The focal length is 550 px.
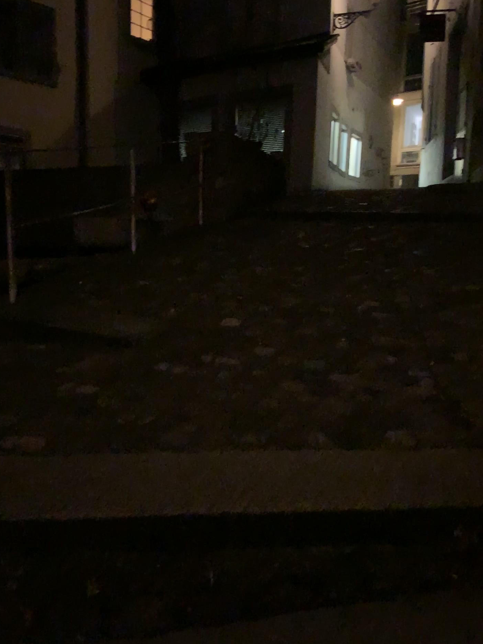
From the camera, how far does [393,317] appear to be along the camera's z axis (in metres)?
2.79

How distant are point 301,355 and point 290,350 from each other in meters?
0.07

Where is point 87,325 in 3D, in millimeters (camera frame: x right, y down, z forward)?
(-762, 14, 2709)

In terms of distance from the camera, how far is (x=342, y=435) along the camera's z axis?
1.75 metres

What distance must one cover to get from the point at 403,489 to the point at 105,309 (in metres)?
1.91

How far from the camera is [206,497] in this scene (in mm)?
1415

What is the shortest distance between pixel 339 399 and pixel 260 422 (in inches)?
13.7

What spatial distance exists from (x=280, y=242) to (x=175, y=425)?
2.80 metres

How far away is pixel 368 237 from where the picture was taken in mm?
4566

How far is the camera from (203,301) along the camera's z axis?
118 inches

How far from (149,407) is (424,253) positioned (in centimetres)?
284

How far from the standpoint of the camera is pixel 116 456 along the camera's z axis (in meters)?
1.57

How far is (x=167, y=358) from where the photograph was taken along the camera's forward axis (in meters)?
2.33

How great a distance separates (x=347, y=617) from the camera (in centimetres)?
115

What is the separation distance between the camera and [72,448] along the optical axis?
5.27ft

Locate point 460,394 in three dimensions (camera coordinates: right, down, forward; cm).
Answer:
(82, 27, 204)

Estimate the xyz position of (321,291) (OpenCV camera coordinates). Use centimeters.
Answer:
(47, -18, 319)

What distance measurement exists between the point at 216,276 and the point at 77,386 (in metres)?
1.56
